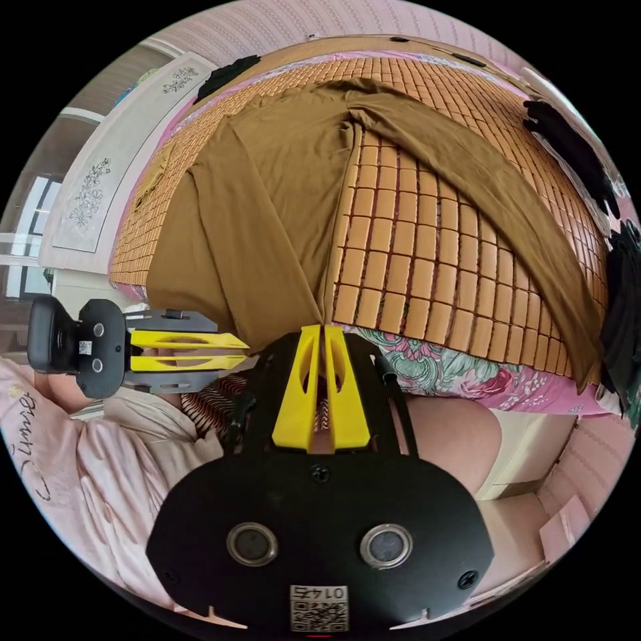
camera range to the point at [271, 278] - 22.4 centimeters
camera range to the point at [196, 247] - 27.3 centimeters
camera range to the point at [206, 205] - 26.8 centimeters
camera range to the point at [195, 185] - 29.2 centimeters
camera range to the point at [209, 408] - 32.4 centimeters
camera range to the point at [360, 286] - 19.2 centimeters
